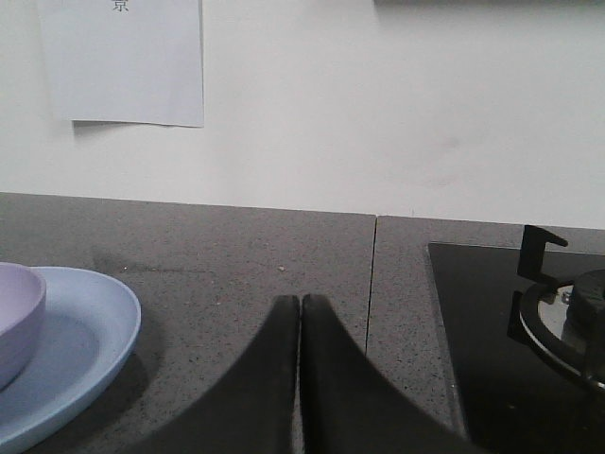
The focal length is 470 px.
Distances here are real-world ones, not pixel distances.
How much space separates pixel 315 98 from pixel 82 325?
1.267 ft

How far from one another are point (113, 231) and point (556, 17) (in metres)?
0.575

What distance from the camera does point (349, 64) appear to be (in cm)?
58.5

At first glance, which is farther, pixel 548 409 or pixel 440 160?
pixel 440 160

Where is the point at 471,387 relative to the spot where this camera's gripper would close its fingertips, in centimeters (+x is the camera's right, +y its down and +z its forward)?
(11.0, 8.4, 18.5)

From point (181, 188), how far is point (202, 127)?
0.098 metres

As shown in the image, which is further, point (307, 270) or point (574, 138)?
point (574, 138)

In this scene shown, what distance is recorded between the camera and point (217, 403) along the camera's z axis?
0.229 ft

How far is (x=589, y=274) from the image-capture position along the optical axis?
38.6 cm

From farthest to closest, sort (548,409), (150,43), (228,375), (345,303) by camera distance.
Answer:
(150,43), (345,303), (548,409), (228,375)

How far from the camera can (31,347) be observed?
0.942 feet

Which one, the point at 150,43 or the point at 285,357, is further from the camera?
the point at 150,43

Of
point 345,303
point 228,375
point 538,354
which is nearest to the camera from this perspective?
point 228,375

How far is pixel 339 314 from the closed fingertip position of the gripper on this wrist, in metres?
0.288

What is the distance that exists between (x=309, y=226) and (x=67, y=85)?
382 millimetres

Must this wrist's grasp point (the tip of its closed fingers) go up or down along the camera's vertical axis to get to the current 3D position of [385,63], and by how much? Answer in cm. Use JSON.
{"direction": "up", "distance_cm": 21.3}

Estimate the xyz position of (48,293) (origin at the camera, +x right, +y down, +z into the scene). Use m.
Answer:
(-0.210, 0.068, 0.391)

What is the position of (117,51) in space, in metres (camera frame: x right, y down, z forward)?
(-0.242, -0.212, 0.619)

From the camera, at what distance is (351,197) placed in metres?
0.642

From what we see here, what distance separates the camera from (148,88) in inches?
25.03

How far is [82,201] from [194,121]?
20.9 cm

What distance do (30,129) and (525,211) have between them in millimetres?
701

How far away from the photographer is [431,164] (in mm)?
607

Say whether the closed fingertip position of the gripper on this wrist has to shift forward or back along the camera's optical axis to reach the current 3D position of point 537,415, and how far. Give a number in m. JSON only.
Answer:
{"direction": "forward", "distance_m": 0.160}

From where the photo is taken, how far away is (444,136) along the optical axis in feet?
1.943

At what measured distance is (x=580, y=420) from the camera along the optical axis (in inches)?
10.94

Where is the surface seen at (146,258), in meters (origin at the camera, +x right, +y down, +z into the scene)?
(-0.167, 0.050, 0.505)
